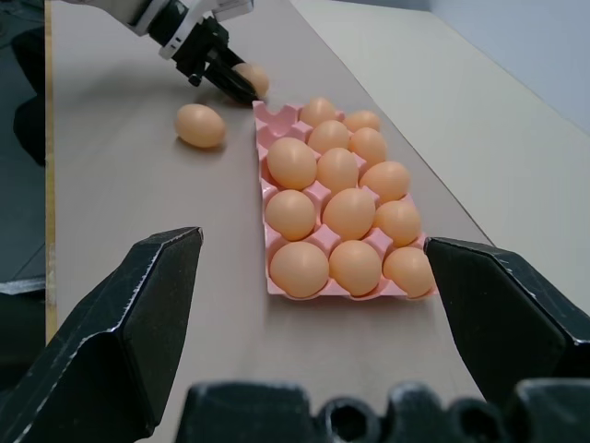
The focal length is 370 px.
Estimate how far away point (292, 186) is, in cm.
30.2
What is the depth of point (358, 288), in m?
0.256
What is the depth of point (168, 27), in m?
0.355
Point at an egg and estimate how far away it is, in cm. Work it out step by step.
Location: (298, 269)
Opposite edges: (278, 251), (322, 286)
Apparent span = sqrt((322 - 278)^2 + (286 - 251)^2) = 56 px
Physical span: about 3.9 cm
Distance from the camera = focal length * physical span / apparent span = 370 * 3.9 / 56 = 25.8 cm
